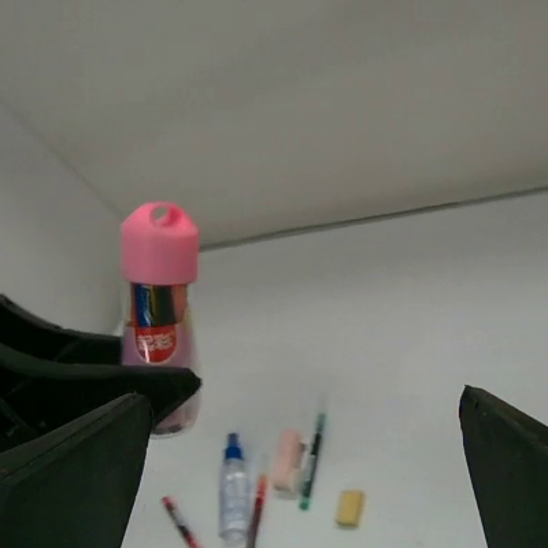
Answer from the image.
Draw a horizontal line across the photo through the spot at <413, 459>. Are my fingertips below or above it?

above

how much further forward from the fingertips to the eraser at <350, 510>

5.1 inches

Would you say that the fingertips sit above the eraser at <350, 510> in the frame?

yes

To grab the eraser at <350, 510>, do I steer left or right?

right

